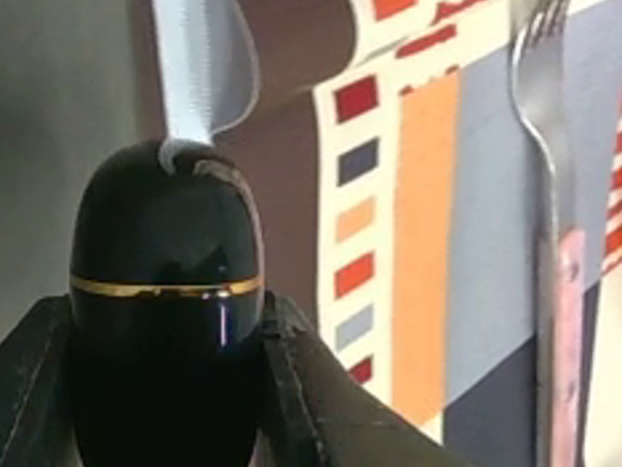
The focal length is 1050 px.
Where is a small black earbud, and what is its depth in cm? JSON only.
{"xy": [166, 281], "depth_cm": 11.6}
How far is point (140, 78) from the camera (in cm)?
17.6
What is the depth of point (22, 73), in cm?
16.0
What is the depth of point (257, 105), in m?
0.18
